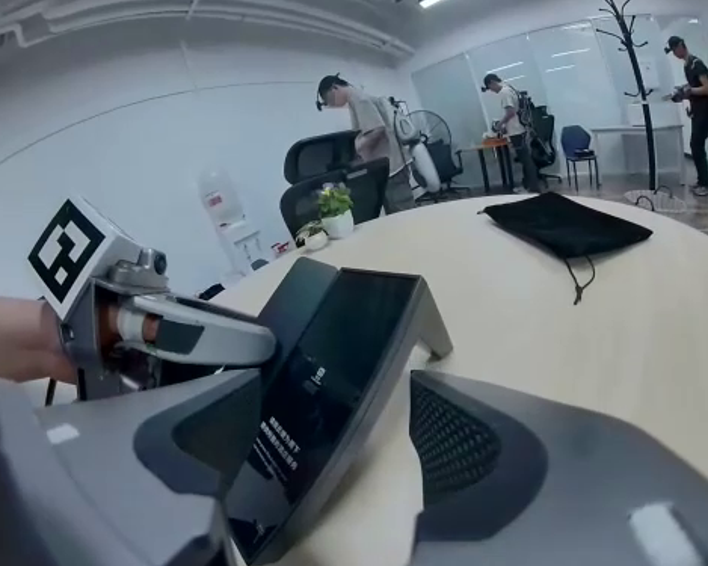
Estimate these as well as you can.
lens-to-spot at (429, 260) distance (meters) = 0.36
farther from lens, the spot at (210, 209) or the spot at (261, 159) = spot at (261, 159)
Euclidean the spot at (521, 175)–the spot at (240, 251) (meters) = 4.08
farther from viewpoint the spot at (521, 175) vs the spot at (216, 175) = spot at (521, 175)
